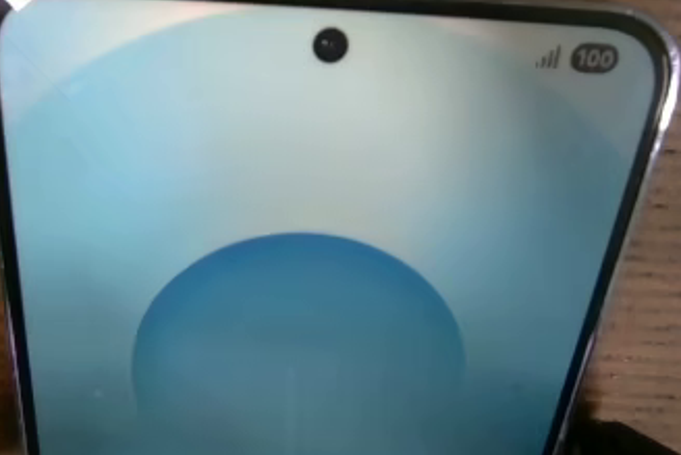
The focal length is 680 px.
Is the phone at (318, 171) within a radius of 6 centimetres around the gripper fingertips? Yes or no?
Yes.
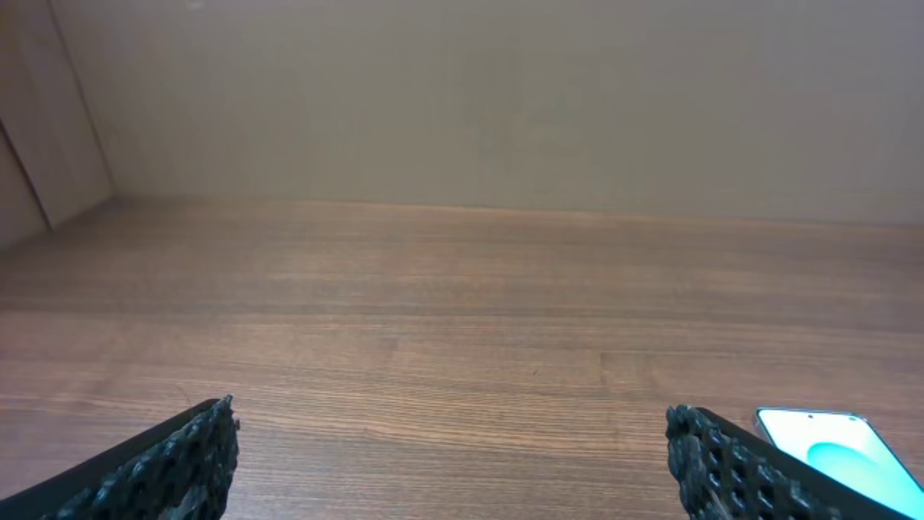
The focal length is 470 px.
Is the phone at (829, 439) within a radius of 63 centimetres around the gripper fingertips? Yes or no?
Yes.
